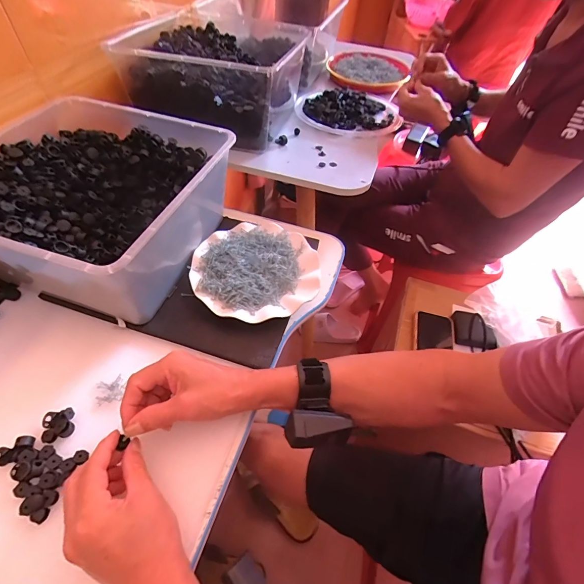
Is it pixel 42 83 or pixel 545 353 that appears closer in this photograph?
pixel 545 353

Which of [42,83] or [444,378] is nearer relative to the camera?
[444,378]

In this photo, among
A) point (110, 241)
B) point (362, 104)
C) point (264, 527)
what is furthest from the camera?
point (264, 527)

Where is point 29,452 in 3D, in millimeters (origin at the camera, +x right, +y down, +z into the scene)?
(-268, 164, 346)

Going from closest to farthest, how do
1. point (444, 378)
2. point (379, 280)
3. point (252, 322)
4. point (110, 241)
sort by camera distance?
point (444, 378), point (252, 322), point (110, 241), point (379, 280)

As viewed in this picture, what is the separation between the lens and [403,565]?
474 millimetres

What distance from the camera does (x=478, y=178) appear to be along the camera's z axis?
0.656m

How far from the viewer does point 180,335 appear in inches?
17.57

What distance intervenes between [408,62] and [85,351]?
107.3 cm

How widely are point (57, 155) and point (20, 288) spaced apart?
19.6 cm

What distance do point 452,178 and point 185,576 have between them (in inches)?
30.71

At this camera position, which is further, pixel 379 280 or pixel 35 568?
pixel 379 280

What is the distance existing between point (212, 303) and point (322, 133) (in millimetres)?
459

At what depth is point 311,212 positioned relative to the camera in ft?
2.397

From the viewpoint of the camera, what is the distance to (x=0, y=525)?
12.45 inches

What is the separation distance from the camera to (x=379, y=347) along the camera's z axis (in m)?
1.048

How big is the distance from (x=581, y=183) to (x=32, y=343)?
908 millimetres

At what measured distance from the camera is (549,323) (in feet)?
2.479

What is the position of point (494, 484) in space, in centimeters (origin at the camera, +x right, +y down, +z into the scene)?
(27.4, 25.9, 45.8)

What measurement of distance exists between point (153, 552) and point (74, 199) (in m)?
0.441

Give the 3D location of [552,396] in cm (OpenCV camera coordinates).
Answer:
(21.6, 8.7, 28.1)

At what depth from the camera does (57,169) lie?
47.5cm

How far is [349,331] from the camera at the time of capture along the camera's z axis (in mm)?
1241
